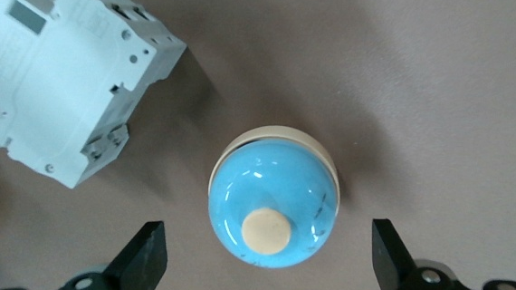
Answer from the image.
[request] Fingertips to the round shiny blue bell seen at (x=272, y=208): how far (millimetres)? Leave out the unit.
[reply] 27
